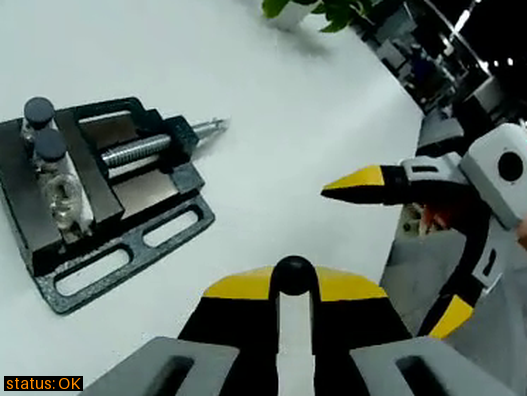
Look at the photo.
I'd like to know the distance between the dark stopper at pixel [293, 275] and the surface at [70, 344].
They're about 5.4 inches apart.

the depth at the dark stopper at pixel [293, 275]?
4.9 inches or so.

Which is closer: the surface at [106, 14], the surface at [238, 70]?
The surface at [106, 14], by the look of it.

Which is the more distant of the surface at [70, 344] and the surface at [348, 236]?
The surface at [348, 236] is more distant.

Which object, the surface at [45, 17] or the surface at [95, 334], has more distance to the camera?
Probably the surface at [45, 17].

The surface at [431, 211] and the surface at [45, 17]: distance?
Roughly 17.3 inches in a straight line.

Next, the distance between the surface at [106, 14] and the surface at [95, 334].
My estimate is 13.5 inches.

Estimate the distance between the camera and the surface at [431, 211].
9.6 inches.

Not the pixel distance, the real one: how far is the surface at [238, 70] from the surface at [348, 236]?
They're about 11.1 inches apart.

